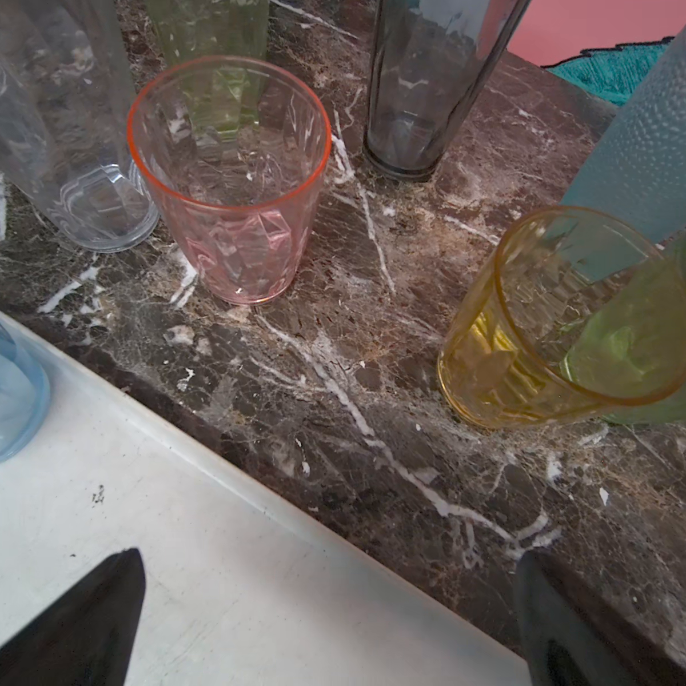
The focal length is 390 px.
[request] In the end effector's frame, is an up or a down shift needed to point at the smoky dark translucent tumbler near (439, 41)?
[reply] up
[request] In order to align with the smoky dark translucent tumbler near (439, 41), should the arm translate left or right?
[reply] right
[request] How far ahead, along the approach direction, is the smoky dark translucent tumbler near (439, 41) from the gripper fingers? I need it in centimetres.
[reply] 19 centimetres
